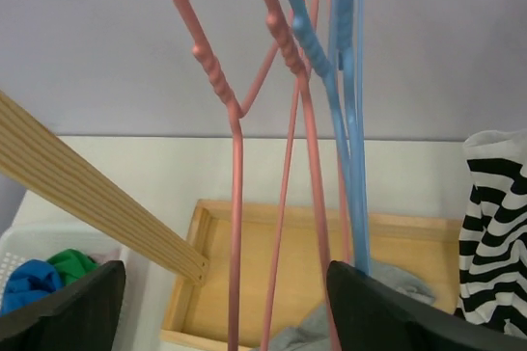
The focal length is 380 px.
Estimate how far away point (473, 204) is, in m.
0.40
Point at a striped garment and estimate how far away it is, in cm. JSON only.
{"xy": [497, 235], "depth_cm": 36.1}
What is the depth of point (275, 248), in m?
0.61
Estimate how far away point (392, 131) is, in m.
0.63
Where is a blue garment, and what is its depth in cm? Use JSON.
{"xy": [36, 279], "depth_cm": 56.0}
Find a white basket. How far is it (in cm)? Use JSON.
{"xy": [23, 243], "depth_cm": 67.2}
